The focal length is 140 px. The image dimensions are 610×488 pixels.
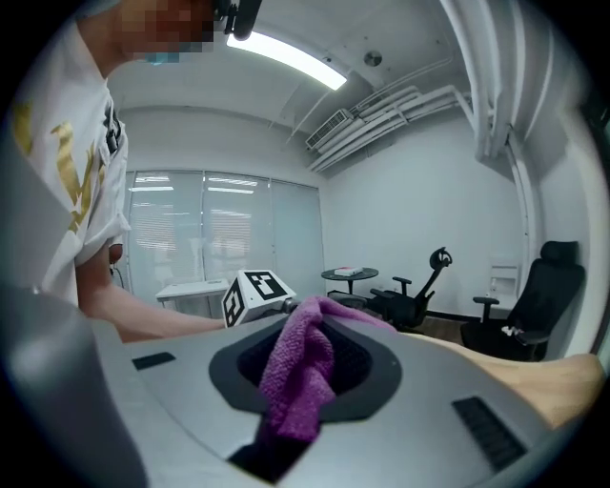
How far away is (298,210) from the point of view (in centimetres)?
265.1

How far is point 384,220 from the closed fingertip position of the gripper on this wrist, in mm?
2233

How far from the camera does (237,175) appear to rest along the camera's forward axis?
205.7 centimetres

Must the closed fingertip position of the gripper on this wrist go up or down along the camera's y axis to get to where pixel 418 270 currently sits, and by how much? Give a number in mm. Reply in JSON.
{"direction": "down", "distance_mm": 278}

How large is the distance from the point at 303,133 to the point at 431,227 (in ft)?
9.689

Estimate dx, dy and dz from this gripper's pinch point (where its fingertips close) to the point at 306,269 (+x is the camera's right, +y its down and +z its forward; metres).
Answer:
(-0.039, 0.407, 2.589)

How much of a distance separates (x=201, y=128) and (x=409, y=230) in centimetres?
350.6

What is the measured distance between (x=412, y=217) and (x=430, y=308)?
1233mm

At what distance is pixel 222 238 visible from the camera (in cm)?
195.5

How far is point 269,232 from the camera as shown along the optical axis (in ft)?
7.691

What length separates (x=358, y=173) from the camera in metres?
2.309

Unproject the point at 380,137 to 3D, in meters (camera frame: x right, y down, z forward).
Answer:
(1.180, -1.765, 1.900)

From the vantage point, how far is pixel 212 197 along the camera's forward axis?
1.862 metres

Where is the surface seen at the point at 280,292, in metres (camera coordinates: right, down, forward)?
(-0.041, 0.068, 0.200)

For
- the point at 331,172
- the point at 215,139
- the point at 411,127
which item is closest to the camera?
the point at 411,127

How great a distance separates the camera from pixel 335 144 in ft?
6.813

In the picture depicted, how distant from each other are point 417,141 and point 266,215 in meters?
2.562

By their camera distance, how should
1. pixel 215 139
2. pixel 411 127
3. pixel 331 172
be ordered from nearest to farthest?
pixel 411 127, pixel 215 139, pixel 331 172

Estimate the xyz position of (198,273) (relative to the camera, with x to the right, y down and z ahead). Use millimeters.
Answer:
(-1574, 402, 1749)

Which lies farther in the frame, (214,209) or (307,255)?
(307,255)

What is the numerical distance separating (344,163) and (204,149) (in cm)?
246.4

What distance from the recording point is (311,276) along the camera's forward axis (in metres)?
2.741

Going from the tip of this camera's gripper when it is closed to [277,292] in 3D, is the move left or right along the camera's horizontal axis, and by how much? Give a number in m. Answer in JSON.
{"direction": "left", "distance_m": 0.037}

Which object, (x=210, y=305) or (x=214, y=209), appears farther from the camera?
(x=214, y=209)

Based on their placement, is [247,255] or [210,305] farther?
[247,255]

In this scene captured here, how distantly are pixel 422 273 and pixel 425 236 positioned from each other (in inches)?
18.43

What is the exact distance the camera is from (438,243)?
140.2 centimetres
